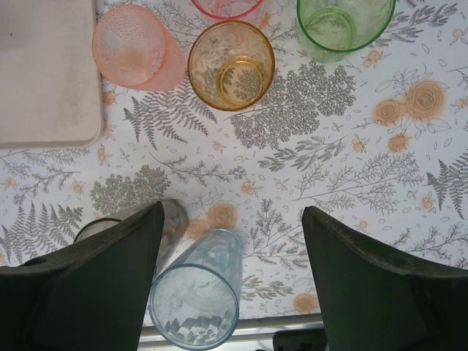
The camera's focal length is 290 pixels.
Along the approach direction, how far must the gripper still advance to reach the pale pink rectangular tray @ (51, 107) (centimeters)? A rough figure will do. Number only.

24

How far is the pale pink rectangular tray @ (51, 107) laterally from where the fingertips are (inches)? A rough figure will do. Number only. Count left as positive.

+10

